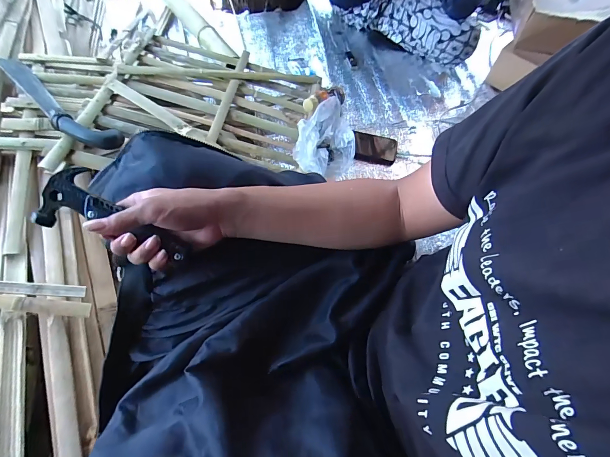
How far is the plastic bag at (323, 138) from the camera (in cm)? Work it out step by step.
Edge pixels: (330, 96), (330, 180)
Real span ≈ 19.6 cm
Span in the image = 180 − 96 = 84 px
Focal length ≈ 330 px
Depth = focal length × real span / span in the image = 330 × 19.6 / 84 = 77.0 cm
